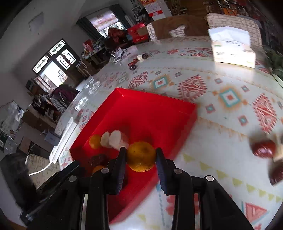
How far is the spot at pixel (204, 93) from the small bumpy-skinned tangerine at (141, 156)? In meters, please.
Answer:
0.185m
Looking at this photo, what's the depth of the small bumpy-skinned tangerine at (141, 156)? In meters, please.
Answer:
0.103m
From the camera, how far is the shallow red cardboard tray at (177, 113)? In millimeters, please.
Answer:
195mm
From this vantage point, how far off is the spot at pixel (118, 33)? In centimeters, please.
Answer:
246.2cm
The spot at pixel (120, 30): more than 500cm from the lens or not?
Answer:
Nope
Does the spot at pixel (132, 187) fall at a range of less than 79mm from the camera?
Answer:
Nope
